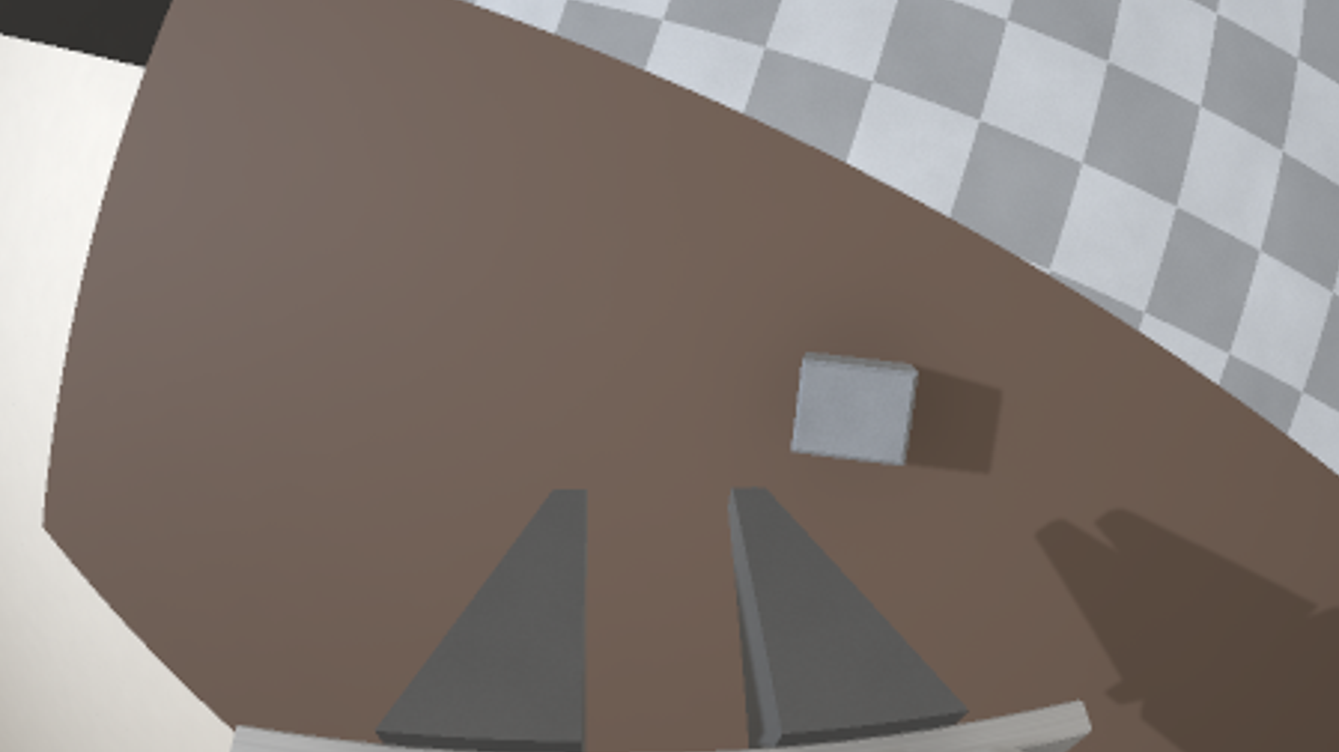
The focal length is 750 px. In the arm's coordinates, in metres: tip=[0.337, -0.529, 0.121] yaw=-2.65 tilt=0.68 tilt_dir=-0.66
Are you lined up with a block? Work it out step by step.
Block: pixel (854, 407)
Where the gripper would land, going straight down: (731, 416)
Offset right in the image ≈ 0.036 m
Offset up in the image ≈ 0.008 m
Image right, in the arm's axes = (cos(yaw), sin(yaw)) = (cos(-2.65), sin(-2.65)) = (-0.882, -0.472)
Image up, in the arm's axes = (-sin(yaw), cos(yaw)) = (0.472, -0.882)
Move = offset right · image right + offset up · image up = 0.036 · (-0.882, -0.472) + 0.008 · (0.472, -0.882) = (-0.028, -0.024) m
Target = tip + move = (0.337, -0.529) + (-0.028, -0.024) = (0.309, -0.553) m
Length of the move = √((-0.028)² + (-0.024)²) = 0.037 m
Lined up (within 0.02 m)? 0.037 ≥ 0.02, so no
